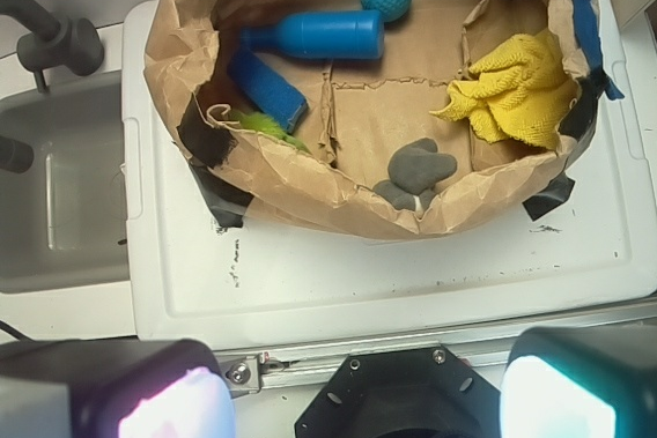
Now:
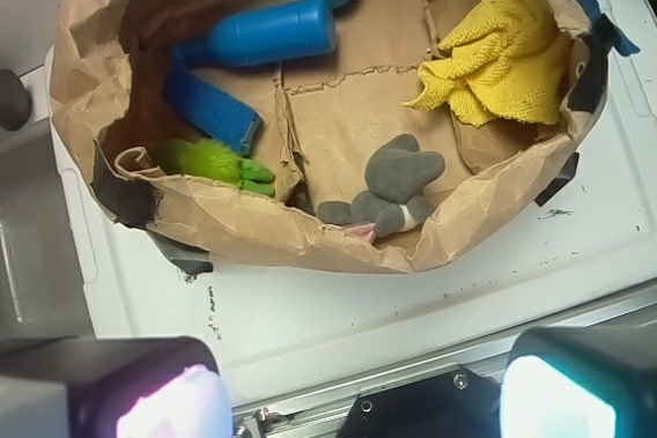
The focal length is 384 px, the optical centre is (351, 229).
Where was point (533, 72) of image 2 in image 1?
[544, 103]
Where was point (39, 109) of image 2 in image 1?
[110, 61]
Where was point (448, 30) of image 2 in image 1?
[479, 57]
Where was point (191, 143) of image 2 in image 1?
[245, 114]
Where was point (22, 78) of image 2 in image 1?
[98, 30]
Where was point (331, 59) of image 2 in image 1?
[375, 64]
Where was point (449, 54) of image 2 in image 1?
[476, 77]
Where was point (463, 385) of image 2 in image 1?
[441, 360]
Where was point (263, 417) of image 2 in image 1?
[262, 360]
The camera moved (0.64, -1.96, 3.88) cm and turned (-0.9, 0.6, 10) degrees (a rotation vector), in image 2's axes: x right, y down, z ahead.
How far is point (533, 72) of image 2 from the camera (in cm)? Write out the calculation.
Same point in image 1: (544, 103)
Lens distortion: small
Without the rotation = (544, 103) rotated by (0.9, -0.6, -10) degrees = (515, 66)
Parallax in x = 515 - 533 = -18 px
Pixels from centre = 515 - 351 = 164 px
Depth = (focal length * move right - pixels from centre * move ahead) / parallax = (384 * 0.64 - 164 * 3.88) / (-18) = (245.76 - 636.32) / (-18) = -390.56 / (-18) = 21.7 cm
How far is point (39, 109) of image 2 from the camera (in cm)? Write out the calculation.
Same point in image 1: (110, 61)
Lens distortion: too large to triangulate
Estimated depth ≈ 28.8 cm
